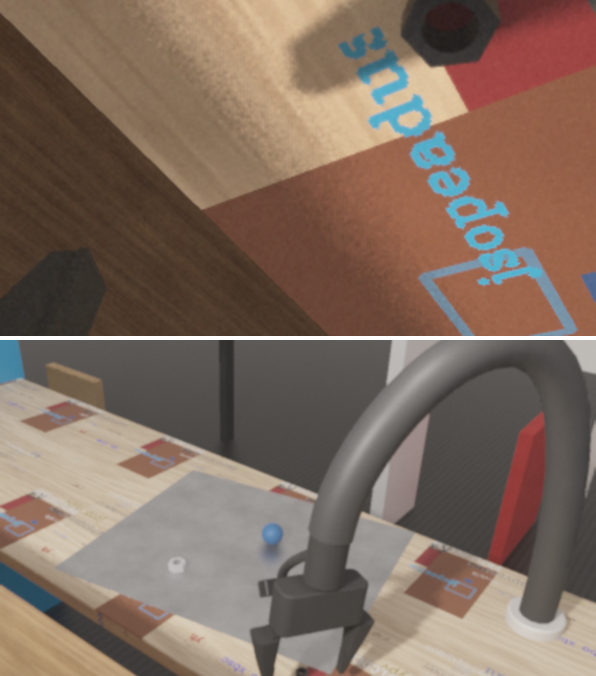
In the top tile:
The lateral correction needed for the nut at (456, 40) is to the right.
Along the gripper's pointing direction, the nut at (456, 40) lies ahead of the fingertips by 2.6 cm.
